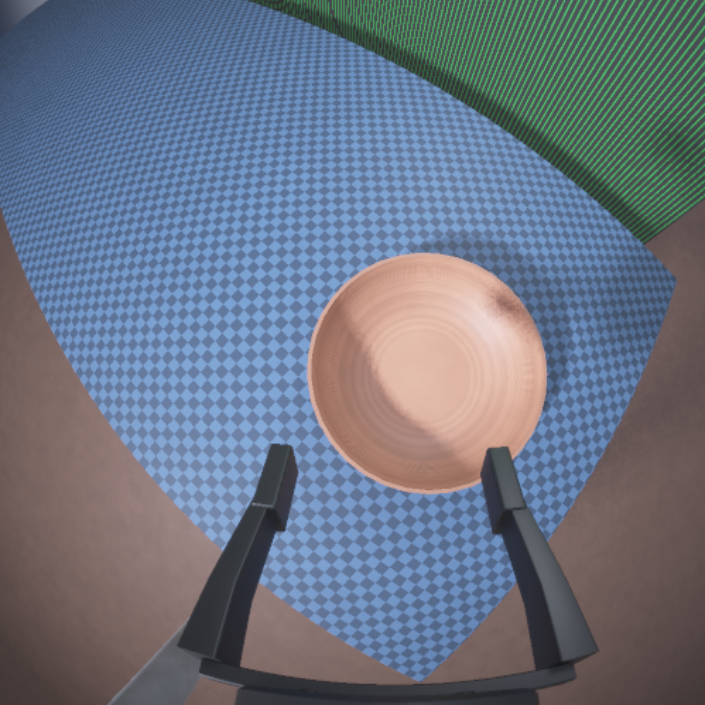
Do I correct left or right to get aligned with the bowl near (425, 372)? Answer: right
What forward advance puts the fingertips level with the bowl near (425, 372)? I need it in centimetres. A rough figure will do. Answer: ~16 centimetres
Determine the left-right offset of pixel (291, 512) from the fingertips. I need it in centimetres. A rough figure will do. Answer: left by 8 centimetres
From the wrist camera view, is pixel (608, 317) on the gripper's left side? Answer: no
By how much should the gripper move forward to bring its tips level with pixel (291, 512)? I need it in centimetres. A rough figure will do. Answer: ~7 centimetres
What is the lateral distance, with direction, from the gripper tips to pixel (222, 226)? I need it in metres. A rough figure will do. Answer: left by 0.17 metres
